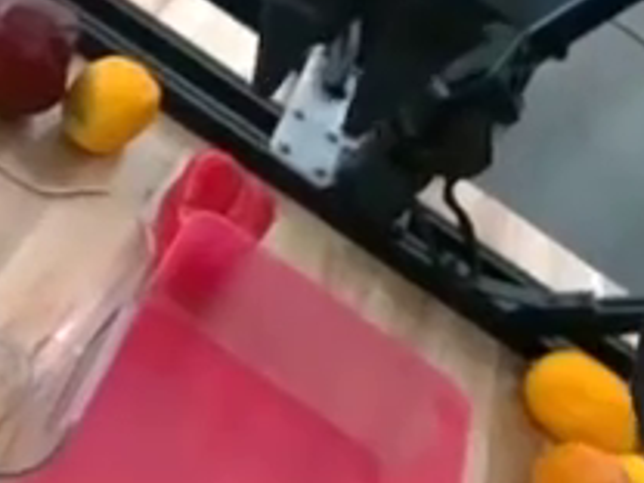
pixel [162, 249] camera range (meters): 0.54
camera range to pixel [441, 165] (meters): 0.69
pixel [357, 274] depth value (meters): 0.71
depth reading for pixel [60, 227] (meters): 0.57
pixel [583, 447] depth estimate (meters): 0.64
